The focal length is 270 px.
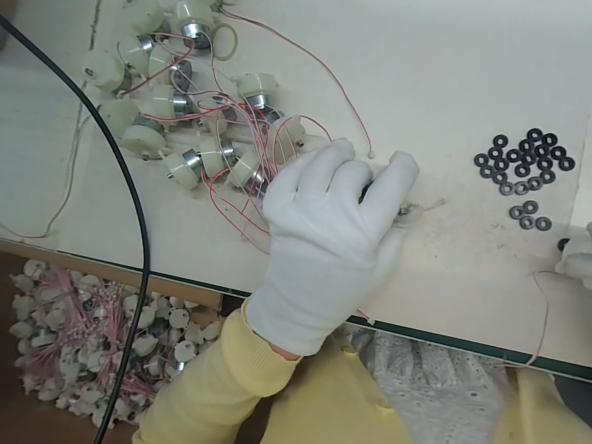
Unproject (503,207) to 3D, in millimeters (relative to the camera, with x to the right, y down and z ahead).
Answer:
(165, -12, 211)

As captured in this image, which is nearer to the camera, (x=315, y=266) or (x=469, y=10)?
(x=315, y=266)

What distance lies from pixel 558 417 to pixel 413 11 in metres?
0.32

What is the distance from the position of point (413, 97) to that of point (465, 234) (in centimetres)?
12.1

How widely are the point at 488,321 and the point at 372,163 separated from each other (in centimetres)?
15.7

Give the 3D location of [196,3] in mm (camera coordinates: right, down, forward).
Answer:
(-83, -183, 222)

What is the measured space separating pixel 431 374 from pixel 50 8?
1.665ft

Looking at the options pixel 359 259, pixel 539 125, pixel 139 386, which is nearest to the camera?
pixel 359 259

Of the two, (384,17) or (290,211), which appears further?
(384,17)

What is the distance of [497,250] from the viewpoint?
0.21 meters

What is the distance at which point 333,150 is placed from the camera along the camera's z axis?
195mm

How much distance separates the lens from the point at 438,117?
0.22 m

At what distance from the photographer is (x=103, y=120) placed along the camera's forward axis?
0.713 feet

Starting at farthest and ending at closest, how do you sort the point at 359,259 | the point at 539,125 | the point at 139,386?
the point at 139,386
the point at 539,125
the point at 359,259

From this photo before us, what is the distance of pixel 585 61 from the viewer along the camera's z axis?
208 millimetres

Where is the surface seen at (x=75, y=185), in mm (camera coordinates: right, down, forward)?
(-207, -34, 249)

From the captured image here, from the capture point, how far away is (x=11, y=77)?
0.905 ft

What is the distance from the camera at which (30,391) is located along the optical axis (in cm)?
45.7

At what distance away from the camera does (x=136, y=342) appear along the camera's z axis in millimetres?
423

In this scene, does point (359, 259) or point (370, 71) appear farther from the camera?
point (370, 71)

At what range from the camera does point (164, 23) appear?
0.25 meters

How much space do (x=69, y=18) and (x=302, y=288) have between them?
0.35m

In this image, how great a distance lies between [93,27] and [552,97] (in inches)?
16.25
